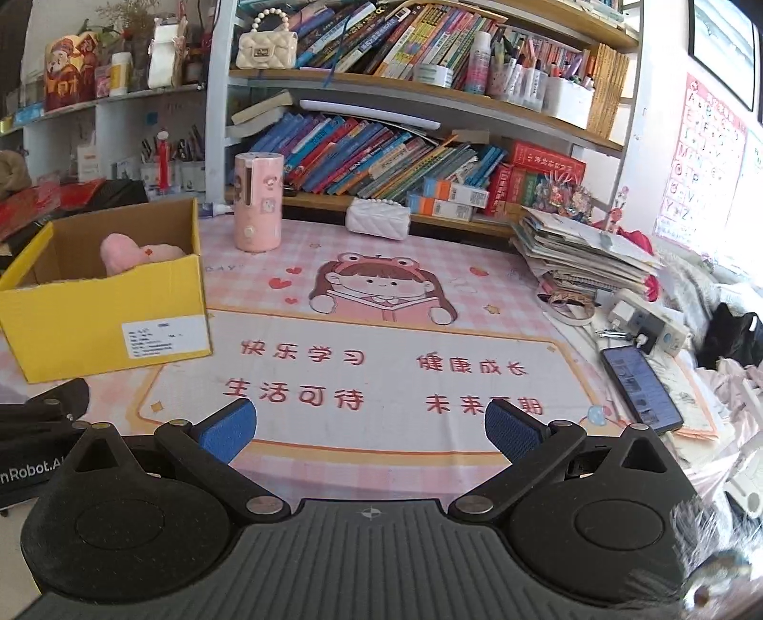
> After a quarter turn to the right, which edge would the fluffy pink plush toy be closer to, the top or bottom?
top
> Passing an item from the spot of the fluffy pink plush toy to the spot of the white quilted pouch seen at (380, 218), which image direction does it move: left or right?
right
